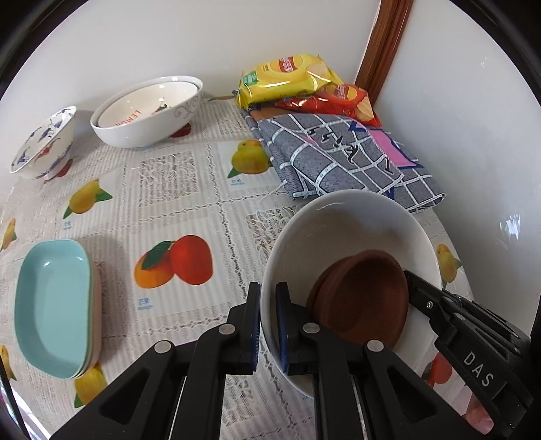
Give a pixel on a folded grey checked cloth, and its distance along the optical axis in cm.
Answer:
(342, 156), 25.9 cm

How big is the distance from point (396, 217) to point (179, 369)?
0.14 metres

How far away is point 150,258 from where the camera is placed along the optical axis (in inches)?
7.39

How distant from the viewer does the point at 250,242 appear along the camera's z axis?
21.2cm

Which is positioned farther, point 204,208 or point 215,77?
point 215,77

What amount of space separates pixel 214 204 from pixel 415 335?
22.7cm

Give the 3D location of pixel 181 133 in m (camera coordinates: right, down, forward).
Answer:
(-0.139, -0.166, 0.289)

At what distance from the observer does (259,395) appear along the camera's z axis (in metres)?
0.14

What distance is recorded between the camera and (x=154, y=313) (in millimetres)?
163

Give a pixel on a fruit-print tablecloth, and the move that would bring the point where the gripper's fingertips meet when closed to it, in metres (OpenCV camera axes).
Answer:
(176, 210), offset (-0.102, -0.063, 0.088)

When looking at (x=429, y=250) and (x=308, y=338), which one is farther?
(x=429, y=250)

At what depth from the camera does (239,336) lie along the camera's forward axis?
74mm

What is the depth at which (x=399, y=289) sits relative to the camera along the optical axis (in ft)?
0.36

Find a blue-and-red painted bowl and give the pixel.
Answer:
[44,142]

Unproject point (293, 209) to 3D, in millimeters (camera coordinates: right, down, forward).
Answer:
(30, -31, 238)

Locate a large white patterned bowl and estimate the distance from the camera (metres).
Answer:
[149, 112], 0.296 metres

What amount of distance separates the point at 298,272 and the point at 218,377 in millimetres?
73

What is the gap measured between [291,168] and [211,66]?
31.8cm

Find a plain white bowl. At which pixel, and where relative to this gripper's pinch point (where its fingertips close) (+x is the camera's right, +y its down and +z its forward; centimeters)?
[338, 234], offset (4.6, -3.6, -0.3)

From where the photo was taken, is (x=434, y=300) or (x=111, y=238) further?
(x=111, y=238)

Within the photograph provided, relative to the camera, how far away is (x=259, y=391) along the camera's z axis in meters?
0.14

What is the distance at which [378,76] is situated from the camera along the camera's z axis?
374 mm
